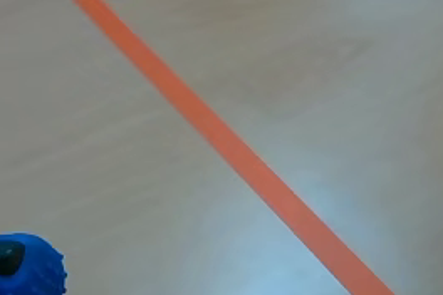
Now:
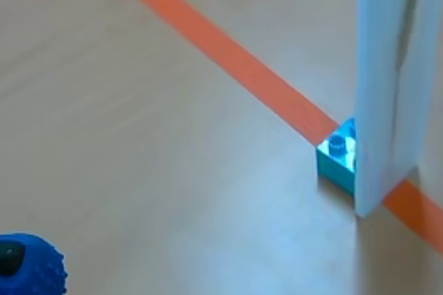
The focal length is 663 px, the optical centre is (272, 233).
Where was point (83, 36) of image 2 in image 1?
[115, 130]
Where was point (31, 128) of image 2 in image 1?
[54, 208]
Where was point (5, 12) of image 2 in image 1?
[47, 99]
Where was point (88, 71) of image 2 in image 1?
[116, 163]
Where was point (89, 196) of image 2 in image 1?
[101, 280]
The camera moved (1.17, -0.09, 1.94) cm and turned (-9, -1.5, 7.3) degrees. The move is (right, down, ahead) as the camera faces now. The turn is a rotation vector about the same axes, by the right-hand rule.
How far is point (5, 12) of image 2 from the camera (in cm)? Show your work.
Match in image 1: (47, 99)
Lens distortion: small
Corrected for the turn = (47, 99) rotated by (9, 1.5, -7.3) degrees = (35, 18)
Shift in x = 35 - 5 = 30 px
Pixels from centre = 35 - 272 = -237 px
Depth = (focal length × move right - pixels from centre × move ahead) / shift = (663 × 1.17 - (-237) × 1.94) / 30 = (775.71 - (-459.78)) / 30 = 1235.49 / 30 = 41.2 cm
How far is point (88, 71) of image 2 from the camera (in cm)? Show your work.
Match in image 1: (116, 163)
Lens distortion: small
Corrected for the turn = (116, 163) rotated by (9, 1.5, -7.3) degrees = (116, 76)
Shift in x = 116 - 88 = 28 px
Pixels from centre = 116 - 272 = -156 px
Depth = (focal length × move right - pixels from centre × move ahead) / shift = (663 × 1.17 - (-156) × 1.94) / 28 = (775.71 - (-302.64)) / 28 = 1078.35 / 28 = 38.5 cm
